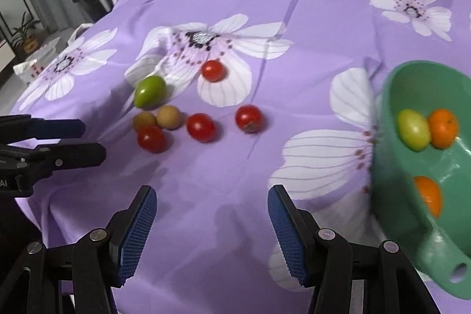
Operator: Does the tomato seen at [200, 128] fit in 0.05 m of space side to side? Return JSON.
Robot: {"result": true}
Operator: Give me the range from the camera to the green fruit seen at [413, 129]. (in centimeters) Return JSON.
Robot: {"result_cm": 15.4}
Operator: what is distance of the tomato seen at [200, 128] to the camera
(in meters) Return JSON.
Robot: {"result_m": 0.204}
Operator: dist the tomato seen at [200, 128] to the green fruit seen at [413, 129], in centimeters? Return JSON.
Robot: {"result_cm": 19.8}
